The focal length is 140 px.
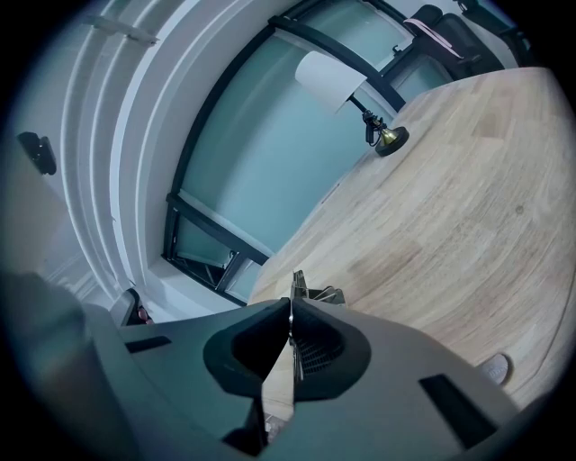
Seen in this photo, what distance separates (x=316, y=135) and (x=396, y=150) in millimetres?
661

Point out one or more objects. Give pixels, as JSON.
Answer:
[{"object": "wooden table", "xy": [450, 225]}, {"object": "lamp", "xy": [379, 135]}]

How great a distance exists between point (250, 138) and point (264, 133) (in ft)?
0.34

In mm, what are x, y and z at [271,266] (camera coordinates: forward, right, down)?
(755, -106, 197)

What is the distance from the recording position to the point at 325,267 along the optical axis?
330mm

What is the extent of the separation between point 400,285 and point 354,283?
8.6cm

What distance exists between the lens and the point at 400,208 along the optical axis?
221 mm

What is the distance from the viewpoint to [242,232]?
122.2 centimetres

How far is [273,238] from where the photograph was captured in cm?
123.7

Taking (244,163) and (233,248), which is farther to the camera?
(233,248)

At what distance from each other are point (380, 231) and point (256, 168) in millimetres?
952

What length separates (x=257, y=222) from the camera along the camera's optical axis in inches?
46.03

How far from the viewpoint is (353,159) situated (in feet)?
2.86

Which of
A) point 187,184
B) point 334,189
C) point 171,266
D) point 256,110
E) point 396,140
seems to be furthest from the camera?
point 171,266

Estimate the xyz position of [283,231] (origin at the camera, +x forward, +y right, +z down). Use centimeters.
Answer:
(119.7, -5.4, 0.4)

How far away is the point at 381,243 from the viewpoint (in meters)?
0.22

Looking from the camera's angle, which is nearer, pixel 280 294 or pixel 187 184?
pixel 280 294

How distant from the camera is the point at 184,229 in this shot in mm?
1269
